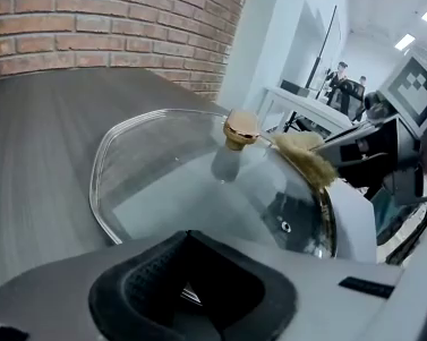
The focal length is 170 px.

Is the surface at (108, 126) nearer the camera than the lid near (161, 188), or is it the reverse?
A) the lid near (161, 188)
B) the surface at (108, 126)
A)
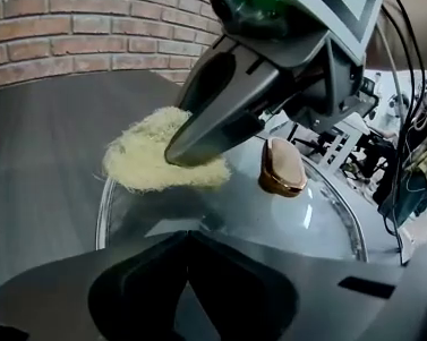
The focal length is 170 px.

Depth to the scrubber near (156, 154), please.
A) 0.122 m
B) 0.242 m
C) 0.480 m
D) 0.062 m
A)
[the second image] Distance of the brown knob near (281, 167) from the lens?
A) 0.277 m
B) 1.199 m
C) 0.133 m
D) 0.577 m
C)
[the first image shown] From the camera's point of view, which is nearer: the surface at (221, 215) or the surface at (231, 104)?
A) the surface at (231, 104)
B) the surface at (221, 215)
B)
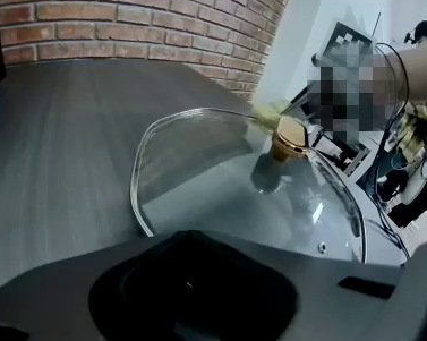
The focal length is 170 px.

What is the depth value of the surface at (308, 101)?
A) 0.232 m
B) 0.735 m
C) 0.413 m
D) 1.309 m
A)
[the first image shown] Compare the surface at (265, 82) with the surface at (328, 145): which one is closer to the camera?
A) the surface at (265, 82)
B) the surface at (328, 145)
B)
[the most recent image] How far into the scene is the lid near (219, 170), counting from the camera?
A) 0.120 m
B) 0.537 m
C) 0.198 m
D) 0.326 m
C)
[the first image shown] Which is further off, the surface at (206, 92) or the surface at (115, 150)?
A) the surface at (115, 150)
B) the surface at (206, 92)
B)
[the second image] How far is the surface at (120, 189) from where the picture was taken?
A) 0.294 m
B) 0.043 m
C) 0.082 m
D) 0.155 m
D)
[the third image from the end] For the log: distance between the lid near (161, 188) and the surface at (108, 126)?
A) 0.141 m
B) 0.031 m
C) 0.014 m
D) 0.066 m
A)
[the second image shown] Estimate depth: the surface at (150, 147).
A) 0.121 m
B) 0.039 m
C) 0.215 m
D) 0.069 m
A)
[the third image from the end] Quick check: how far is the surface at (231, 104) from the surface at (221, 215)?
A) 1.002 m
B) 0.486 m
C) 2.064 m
A)
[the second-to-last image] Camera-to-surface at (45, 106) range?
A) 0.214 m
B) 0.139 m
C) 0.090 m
A)
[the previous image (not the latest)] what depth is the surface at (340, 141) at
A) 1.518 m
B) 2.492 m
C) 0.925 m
A)
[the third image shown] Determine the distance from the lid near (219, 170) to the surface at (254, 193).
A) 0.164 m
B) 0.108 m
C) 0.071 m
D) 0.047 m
D)
